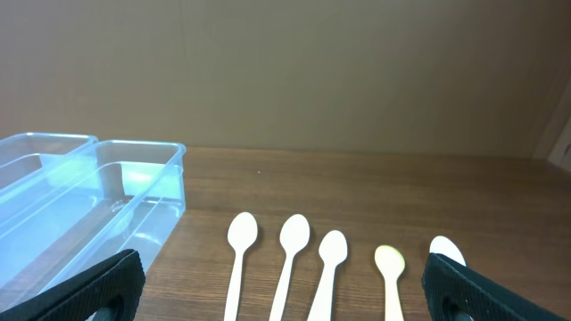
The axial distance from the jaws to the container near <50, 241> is 8 inches.
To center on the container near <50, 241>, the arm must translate left.
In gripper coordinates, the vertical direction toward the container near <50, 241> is down.
